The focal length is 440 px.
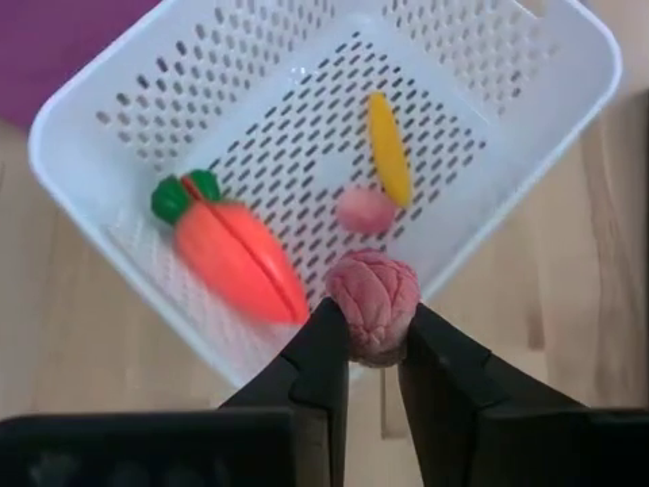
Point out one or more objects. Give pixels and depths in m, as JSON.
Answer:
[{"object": "small red berry", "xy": [365, 210], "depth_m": 0.226}]

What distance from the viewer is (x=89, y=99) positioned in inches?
6.74

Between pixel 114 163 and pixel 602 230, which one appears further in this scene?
pixel 602 230

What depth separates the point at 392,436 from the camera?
0.724ft

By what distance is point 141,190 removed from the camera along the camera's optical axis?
8.94 inches

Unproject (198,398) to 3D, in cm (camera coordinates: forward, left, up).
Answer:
(22.5, 6.4, -7.8)

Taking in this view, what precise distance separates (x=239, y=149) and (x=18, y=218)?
12.5 cm

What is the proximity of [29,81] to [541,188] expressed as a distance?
28.4 cm

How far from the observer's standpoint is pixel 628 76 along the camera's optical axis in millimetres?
255

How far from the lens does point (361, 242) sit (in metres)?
0.23

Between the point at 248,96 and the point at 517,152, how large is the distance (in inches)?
5.86

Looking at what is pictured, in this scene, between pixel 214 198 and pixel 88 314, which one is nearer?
pixel 214 198

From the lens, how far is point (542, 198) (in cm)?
24.0

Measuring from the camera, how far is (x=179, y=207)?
0.21m

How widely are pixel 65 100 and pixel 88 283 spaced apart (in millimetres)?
107

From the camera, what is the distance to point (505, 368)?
0.230ft

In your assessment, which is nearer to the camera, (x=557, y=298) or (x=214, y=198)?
(x=214, y=198)

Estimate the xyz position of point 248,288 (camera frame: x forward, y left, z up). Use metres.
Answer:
(0.185, 0.032, -0.019)
